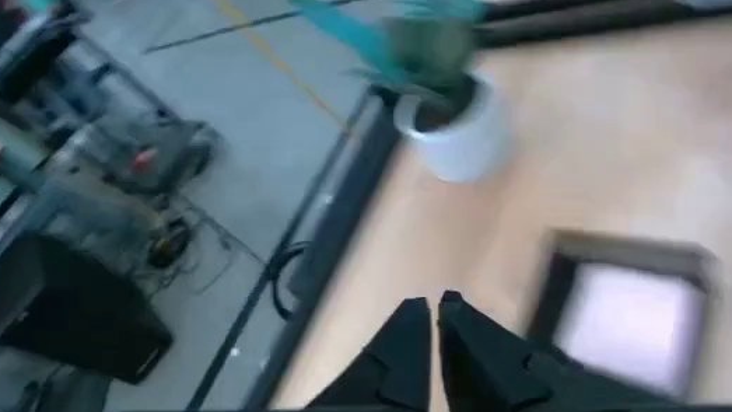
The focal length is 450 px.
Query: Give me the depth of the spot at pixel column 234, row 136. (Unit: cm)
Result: Estimated at 285 cm.
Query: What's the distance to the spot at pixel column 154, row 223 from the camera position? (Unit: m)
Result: The depth is 2.68 m.
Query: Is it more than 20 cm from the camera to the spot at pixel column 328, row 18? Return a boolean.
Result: true
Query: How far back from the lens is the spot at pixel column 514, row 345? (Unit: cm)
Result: Close to 7 cm.
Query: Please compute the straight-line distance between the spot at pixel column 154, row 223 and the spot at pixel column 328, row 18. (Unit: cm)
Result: Around 257 cm.
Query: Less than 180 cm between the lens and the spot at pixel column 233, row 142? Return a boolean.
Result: false
